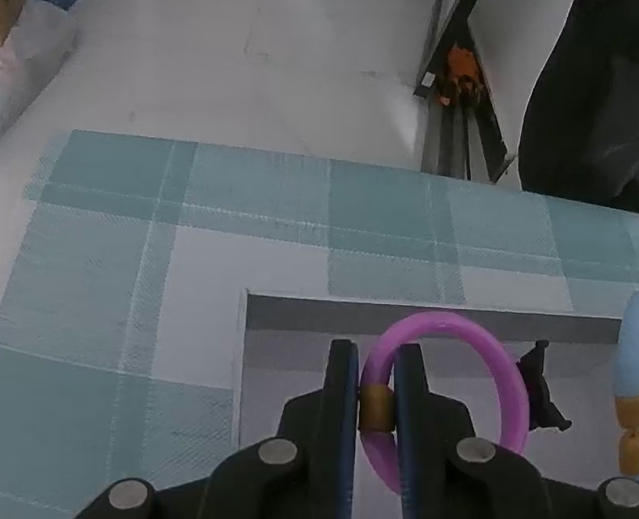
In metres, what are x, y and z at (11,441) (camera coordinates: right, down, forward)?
(-0.123, 0.071, 0.152)

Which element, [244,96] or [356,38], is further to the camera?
[356,38]

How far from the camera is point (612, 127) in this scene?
0.36m

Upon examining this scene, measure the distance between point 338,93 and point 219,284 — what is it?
0.83m

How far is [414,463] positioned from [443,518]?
1.2 centimetres

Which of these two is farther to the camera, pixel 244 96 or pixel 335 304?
pixel 244 96

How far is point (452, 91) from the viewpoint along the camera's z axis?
37.21 inches

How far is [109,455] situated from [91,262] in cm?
8.5

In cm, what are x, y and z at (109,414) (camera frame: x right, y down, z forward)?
(-8.3, 6.1, 17.0)

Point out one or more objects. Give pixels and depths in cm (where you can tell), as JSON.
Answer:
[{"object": "small black charm", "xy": [545, 396]}, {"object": "open grey box", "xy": [263, 412], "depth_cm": 17.9}, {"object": "purple bracelet", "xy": [502, 373]}, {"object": "checked teal tabletop", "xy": [123, 255], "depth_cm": 20.7}]

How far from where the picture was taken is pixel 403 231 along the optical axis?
0.25 metres

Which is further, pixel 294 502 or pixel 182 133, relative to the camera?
pixel 182 133

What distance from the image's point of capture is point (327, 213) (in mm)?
247

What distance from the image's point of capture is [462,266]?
0.25m

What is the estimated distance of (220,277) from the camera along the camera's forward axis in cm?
21.3

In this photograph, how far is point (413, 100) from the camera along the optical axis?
99.8cm

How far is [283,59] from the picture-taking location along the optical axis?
3.220ft

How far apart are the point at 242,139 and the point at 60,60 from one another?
0.43 m
